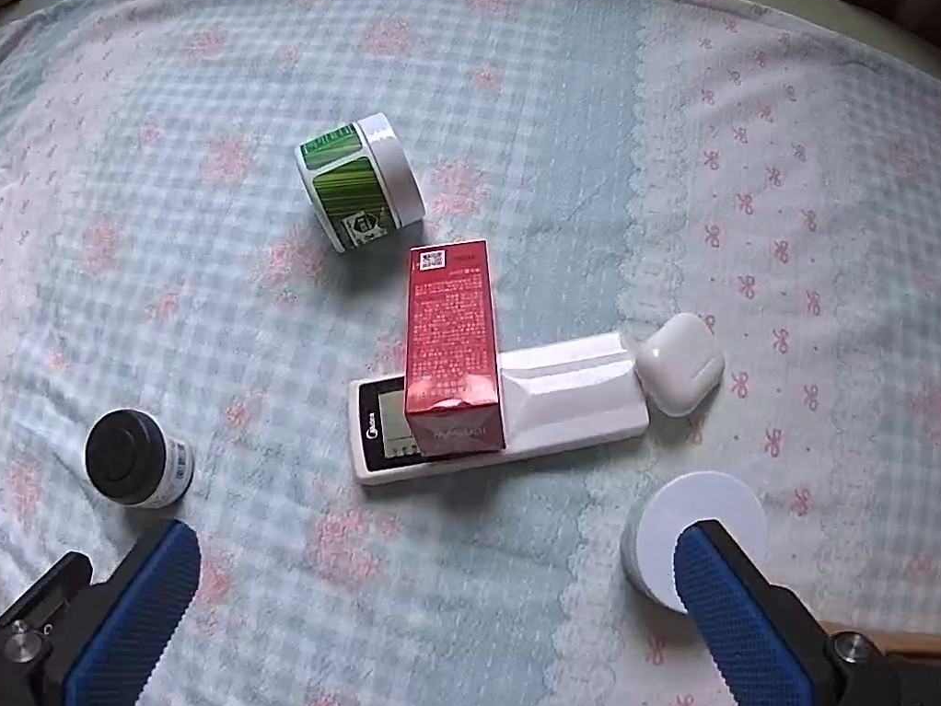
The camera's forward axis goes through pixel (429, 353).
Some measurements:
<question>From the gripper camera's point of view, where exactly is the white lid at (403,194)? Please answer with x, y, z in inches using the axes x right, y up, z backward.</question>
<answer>(-0.6, 3.7, -11.7)</answer>
